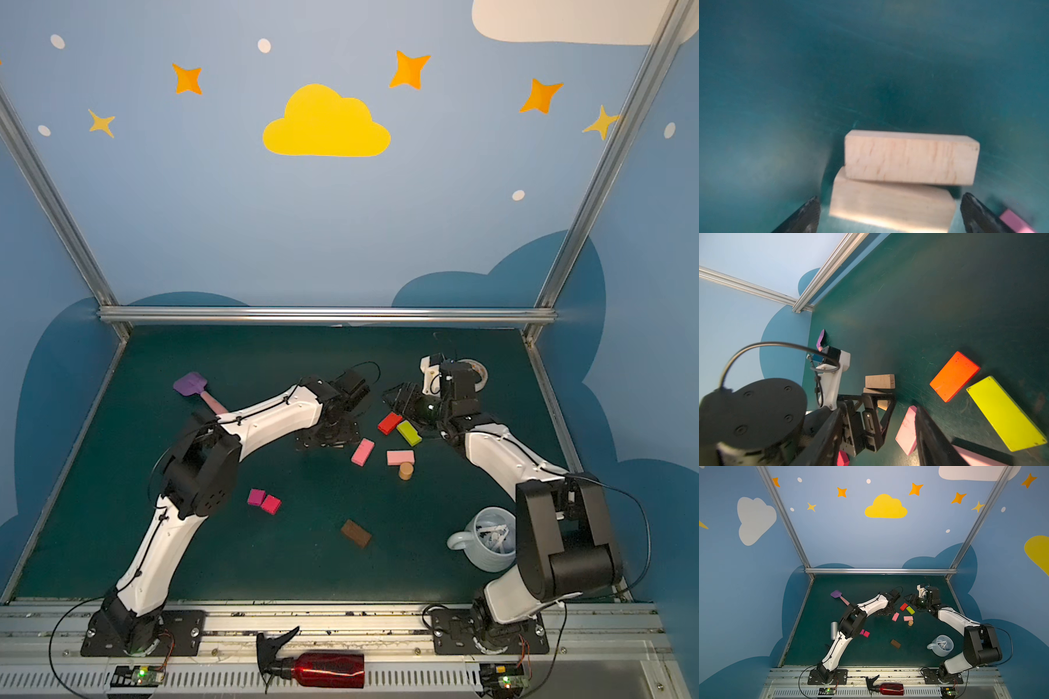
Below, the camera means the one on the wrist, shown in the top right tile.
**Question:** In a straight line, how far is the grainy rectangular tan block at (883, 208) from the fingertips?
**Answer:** ~1.2 cm

